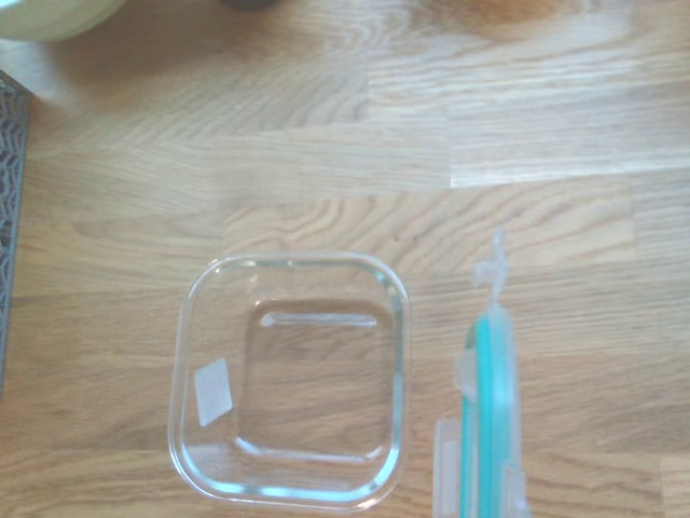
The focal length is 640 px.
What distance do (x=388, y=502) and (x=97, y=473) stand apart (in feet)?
0.607

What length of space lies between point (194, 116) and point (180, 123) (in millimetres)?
11

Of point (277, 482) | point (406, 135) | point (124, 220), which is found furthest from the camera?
point (124, 220)

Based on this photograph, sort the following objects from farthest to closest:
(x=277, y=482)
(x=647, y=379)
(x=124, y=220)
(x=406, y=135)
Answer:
(x=124, y=220) → (x=406, y=135) → (x=277, y=482) → (x=647, y=379)

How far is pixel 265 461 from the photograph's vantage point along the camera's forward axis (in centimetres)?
38.2

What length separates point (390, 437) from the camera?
1.209ft

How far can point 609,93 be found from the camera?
382 mm

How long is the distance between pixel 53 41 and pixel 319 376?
33.0 centimetres

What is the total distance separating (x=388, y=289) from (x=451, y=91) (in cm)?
13.1

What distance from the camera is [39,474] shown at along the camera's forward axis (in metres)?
0.417

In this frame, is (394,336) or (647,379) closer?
(647,379)

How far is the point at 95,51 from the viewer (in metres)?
0.481

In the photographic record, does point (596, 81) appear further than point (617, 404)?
Yes

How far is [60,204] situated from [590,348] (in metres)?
0.361

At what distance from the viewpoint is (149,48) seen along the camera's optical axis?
470mm

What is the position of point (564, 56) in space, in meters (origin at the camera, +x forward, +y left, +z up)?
(0.394, -0.127, 0.125)

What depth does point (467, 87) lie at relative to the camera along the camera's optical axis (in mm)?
405

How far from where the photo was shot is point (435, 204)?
0.393m

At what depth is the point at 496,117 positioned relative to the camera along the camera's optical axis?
1.299 ft

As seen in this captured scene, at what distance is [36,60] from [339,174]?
26.2cm

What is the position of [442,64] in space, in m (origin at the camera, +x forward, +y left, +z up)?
(0.412, -0.056, 0.126)

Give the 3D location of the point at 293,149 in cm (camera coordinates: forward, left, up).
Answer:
(42.3, 4.0, 7.4)

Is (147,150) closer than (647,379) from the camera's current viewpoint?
No
